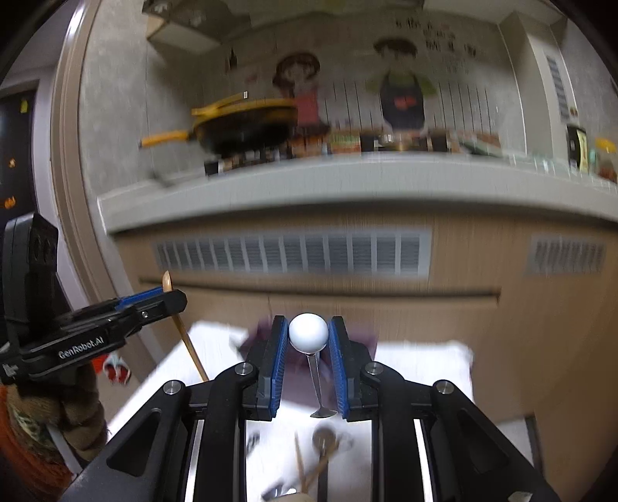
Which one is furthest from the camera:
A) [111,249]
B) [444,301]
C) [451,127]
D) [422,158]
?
[451,127]

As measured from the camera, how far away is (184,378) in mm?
385

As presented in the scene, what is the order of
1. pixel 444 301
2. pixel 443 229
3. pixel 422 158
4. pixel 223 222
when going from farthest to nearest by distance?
pixel 223 222 → pixel 444 301 → pixel 443 229 → pixel 422 158

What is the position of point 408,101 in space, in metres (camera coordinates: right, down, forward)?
(0.364, -0.582, 0.660)

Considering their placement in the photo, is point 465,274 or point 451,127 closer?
point 465,274

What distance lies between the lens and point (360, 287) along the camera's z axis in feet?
1.29

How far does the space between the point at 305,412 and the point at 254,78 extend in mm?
1106

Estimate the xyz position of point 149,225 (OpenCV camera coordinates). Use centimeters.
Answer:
(-38.1, -8.8, 47.5)

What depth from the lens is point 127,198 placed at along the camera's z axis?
1.856 ft

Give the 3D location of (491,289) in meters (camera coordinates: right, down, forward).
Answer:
(0.324, 0.047, 0.327)

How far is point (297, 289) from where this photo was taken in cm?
43.3

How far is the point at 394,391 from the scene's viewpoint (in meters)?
0.07

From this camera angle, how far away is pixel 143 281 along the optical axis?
0.58m

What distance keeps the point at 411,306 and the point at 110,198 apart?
817mm

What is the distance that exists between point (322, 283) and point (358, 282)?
6.2cm

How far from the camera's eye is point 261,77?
0.74 meters

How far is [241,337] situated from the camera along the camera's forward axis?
49.3 cm

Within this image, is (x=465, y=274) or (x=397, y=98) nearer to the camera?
(x=465, y=274)

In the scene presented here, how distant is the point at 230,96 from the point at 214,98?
0.276ft

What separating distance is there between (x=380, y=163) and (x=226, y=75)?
0.96 m

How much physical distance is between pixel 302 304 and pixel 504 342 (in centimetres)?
44.1

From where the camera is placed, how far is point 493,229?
0.28 meters
